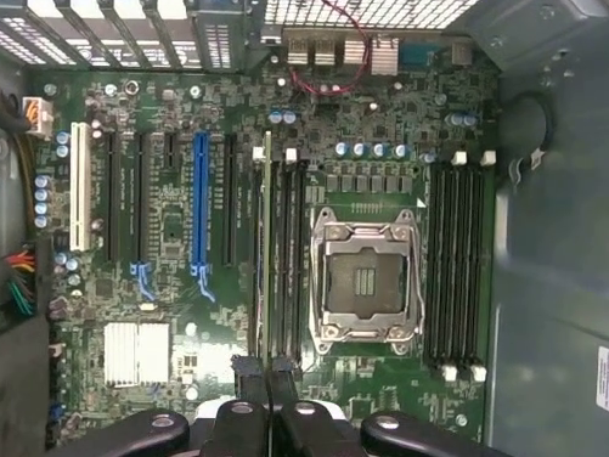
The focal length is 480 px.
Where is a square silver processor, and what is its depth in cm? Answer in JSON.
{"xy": [367, 300], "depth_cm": 33.5}
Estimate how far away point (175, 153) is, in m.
0.325
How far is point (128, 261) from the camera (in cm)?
33.5
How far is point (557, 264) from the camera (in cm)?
27.5
